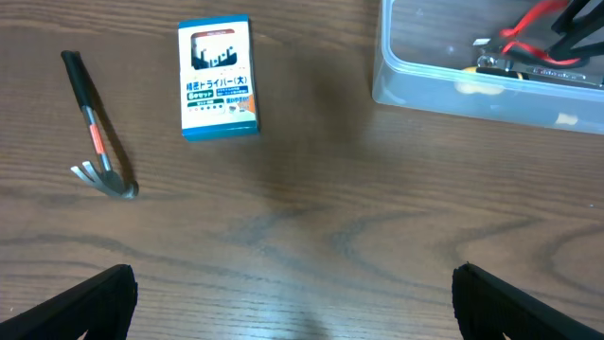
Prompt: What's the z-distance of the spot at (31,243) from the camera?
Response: 0.309 meters.

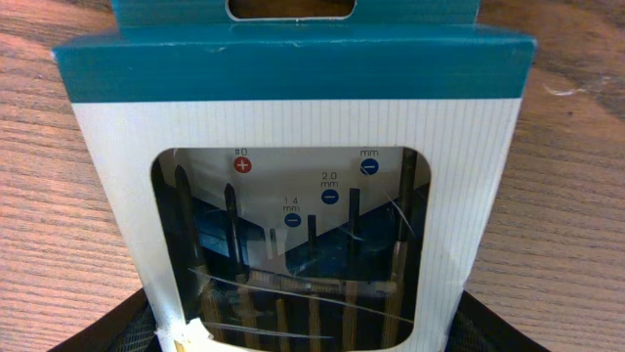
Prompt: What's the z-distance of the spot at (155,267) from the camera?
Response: 0.067 meters.

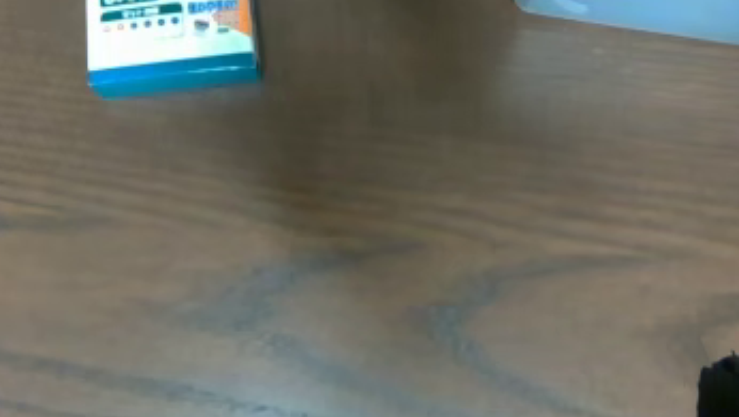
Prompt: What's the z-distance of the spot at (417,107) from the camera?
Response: 0.328 meters.

